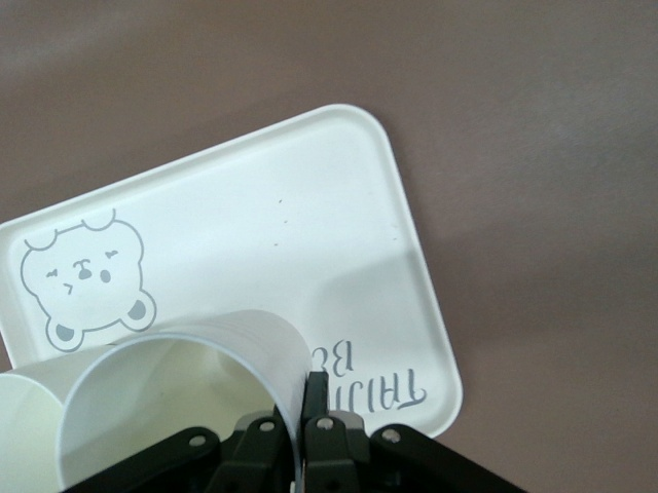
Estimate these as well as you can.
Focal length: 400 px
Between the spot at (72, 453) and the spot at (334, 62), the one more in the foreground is the spot at (72, 453).
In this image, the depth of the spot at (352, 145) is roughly 26 cm.
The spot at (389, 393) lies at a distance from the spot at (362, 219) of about 12 cm.
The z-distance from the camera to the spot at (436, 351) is 26 cm.
